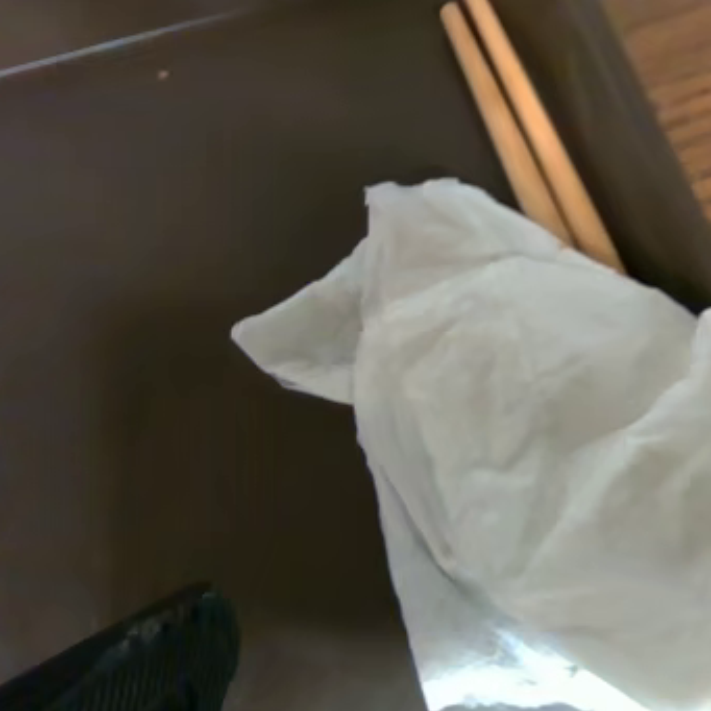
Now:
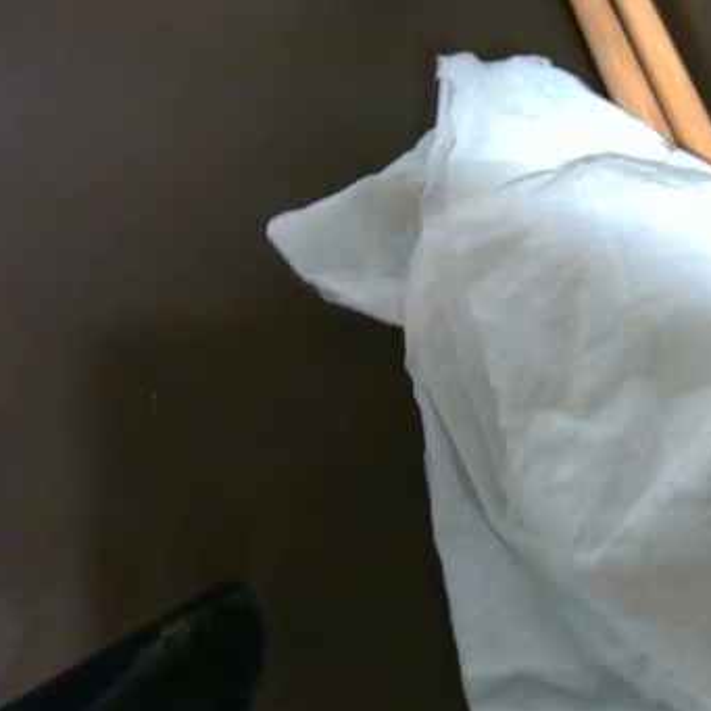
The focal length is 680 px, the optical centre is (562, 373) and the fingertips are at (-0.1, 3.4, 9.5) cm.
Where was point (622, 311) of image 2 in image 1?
[527, 385]
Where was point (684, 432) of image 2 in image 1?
[581, 477]
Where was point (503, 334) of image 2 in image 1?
[434, 409]
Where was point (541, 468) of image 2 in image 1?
[472, 516]
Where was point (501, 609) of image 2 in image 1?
[452, 635]
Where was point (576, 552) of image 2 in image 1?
[506, 582]
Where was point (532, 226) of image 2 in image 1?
[451, 320]
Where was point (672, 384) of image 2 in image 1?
[569, 440]
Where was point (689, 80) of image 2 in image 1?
[582, 187]
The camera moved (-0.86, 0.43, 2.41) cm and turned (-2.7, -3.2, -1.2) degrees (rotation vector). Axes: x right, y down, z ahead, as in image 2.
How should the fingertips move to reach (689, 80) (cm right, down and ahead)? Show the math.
Same point in image 1: (582, 187)
Lens distortion: small
With the camera's turn undone = (582, 187) rotated by (2.7, 3.2, 1.2) degrees = (625, 152)
Shift in y = 152 - 80 = 72 px
Pixels from centre = 152 - 373 = -221 px
Depth = (focal length * move down - pixels from centre * move ahead) / shift = (680 * 0.43 - (-221) * 2.41) / 72 = (292.4 - (-532.61)) / 72 = 825.01 / 72 = 11.5 cm
Right of the camera = (x - centre x) * depth / focal length = (689 - 562) * 11.5 / 680 = 2.1 cm
Down from the camera = (y - centre y) * depth / focal length = (80 - 373) * 11.5 / 680 = -5.0 cm
From the fingertips = (right, down, depth) - fingertips = (2.1, -5.0, 11.5) - (-0.1, 3.4, 9.5) = (2.2, -8.4, 2.0) cm
Between the fingers? no
